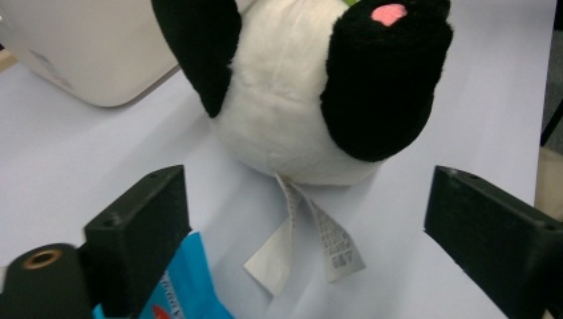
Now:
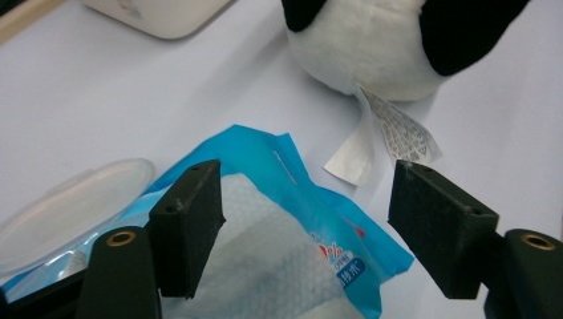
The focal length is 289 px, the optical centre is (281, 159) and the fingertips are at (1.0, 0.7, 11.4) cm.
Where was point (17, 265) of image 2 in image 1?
out of view
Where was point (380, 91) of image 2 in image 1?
[304, 179]
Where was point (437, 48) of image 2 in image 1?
[349, 138]
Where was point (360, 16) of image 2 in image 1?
[261, 106]
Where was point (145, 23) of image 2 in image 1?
[78, 92]
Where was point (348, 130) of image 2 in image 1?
[275, 220]
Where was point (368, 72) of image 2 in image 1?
[282, 162]
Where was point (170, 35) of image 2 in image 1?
[106, 103]
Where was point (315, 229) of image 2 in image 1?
out of view
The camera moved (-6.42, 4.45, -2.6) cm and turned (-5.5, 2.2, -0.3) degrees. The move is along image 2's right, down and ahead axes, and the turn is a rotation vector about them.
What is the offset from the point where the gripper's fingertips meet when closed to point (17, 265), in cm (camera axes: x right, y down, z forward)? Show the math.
Match in image 1: out of view, so can't triangulate
Depth ~ 16.5 cm
Right of the camera = (x - centre x) * depth / focal length = (17 - 281) * 16.5 / 289 = -15.1 cm
Down from the camera = (y - centre y) * depth / focal length = (265 - 159) * 16.5 / 289 = 6.1 cm
From the fingertips = (right, down, depth) - fingertips = (-15.1, 6.1, 16.5) - (1.0, 0.7, 11.4) = (-16.1, 5.4, 5.1) cm
Would closing now pinch that exact spot? no
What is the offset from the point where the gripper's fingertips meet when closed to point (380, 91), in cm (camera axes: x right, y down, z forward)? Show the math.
Match in image 1: (304, 179)
Lens distortion: small
Without the rotation = (304, 179) rotated by (5.5, -2.2, 0.3) degrees = (293, 151)
Parallax in x = 293 - 380 = -87 px
Pixels from centre = 293 - 281 = 12 px
Depth = (focal length * move right - pixels from centre * move ahead) / parallax = (289 * (-6.42) - 12 * (-2.6)) / (-87) = (-1855.38 - (-31.2)) / (-87) = -1824.18 / (-87) = 21.0 cm
Right of the camera = (x - centre x) * depth / focal length = (380 - 281) * 21.0 / 289 = 7.2 cm
Down from the camera = (y - centre y) * depth / focal length = (91 - 159) * 21.0 / 289 = -4.9 cm
From the fingertips = (right, down, depth) - fingertips = (7.2, -4.9, 21.0) - (1.0, 0.7, 11.4) = (6.2, -5.6, 9.6) cm
Would closing now pinch that exact spot? no
